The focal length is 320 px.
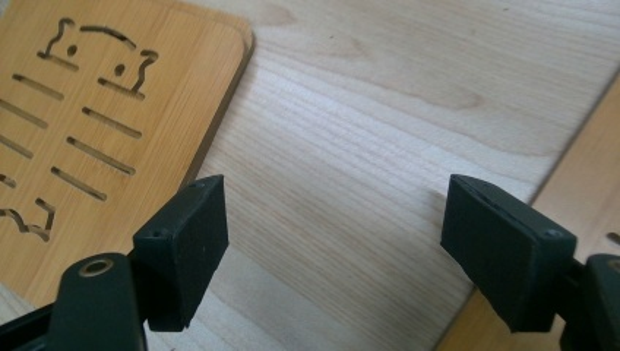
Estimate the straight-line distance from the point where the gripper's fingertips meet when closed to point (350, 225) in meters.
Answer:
0.01

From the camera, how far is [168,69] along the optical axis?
0.447 ft

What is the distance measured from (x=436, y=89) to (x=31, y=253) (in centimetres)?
18.0

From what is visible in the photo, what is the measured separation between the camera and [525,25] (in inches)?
4.58

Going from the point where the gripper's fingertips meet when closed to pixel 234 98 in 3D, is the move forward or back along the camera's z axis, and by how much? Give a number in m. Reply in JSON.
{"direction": "forward", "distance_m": 0.024}

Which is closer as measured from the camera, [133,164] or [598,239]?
[598,239]

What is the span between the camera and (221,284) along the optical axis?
0.12 metres

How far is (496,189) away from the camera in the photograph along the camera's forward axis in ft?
0.27

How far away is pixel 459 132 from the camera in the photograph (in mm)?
115

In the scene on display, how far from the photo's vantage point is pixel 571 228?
102mm

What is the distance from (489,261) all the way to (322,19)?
0.11 metres

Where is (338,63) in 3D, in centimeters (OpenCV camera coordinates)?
(1.2, -4.5, 12.9)

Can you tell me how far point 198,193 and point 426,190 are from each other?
0.253 ft

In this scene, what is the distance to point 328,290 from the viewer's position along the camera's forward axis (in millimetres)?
115

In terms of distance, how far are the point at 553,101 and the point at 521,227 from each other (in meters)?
0.07

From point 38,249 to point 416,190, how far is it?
0.516 feet

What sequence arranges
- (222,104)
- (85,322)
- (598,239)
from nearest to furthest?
(85,322) → (598,239) → (222,104)

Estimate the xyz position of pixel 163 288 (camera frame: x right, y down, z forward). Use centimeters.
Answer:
(-3.0, 2.4, 6.6)

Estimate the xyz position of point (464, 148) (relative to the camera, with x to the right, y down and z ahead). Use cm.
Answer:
(5.5, -1.0, 11.3)

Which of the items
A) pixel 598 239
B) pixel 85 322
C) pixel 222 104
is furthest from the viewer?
pixel 222 104

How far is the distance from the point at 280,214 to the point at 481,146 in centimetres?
7.8

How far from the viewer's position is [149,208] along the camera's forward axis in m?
0.13

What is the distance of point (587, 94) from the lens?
0.355 ft

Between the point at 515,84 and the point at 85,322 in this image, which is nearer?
the point at 85,322

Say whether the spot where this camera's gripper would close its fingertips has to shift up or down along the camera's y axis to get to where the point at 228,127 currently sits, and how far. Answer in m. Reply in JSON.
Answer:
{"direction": "up", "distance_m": 0.026}

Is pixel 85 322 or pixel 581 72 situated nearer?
pixel 85 322

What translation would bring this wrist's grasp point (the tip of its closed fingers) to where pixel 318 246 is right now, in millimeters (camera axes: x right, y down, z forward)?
(-6, 20, 6)
